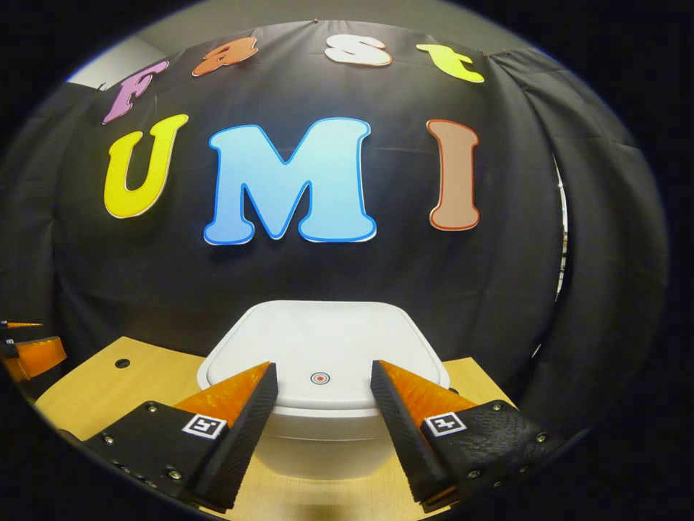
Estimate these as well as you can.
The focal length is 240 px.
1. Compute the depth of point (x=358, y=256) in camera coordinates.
Maybe 45.2 cm.
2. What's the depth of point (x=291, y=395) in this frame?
Estimated at 13.0 cm.
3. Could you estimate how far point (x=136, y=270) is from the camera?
40.2 cm.
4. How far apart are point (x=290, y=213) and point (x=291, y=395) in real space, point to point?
Around 35.3 cm, point to point.
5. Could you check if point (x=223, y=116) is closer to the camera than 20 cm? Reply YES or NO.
NO.
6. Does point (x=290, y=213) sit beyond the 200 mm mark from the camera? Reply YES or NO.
YES.
